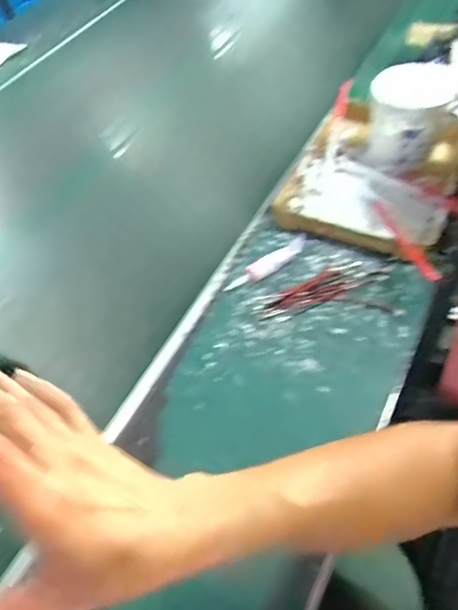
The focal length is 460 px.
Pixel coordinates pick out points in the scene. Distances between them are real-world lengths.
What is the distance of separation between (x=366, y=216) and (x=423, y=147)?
13.8cm

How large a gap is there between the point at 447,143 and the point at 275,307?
0.407 meters

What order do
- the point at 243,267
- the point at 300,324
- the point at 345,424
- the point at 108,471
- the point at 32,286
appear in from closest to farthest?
the point at 108,471
the point at 345,424
the point at 300,324
the point at 243,267
the point at 32,286

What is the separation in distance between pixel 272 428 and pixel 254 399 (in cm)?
4.0

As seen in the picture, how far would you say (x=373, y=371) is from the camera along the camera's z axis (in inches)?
21.97

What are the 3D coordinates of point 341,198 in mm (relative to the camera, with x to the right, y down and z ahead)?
(174, -167, 716)

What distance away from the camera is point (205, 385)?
56.8cm

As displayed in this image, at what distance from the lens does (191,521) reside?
10.02 inches

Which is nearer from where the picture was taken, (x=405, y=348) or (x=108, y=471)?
(x=108, y=471)

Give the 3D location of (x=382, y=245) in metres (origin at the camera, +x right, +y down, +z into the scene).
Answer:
(0.217, -0.085, 0.654)

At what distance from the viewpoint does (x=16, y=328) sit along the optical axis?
204.4cm

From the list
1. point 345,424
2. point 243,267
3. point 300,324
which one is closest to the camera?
point 345,424

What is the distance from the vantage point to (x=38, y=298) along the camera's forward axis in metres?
2.007

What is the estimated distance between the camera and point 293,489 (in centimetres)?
29.8

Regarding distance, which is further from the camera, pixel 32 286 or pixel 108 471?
pixel 32 286

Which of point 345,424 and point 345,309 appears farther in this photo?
point 345,309

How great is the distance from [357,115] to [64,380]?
199.8 centimetres

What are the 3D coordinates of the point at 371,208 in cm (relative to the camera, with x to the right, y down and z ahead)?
(21.7, -14.7, 70.1)

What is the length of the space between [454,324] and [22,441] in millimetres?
1248

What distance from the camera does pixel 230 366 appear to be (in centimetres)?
57.9

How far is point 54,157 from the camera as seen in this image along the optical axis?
2.010 m

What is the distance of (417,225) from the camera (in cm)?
68.8

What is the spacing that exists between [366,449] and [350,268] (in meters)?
0.346
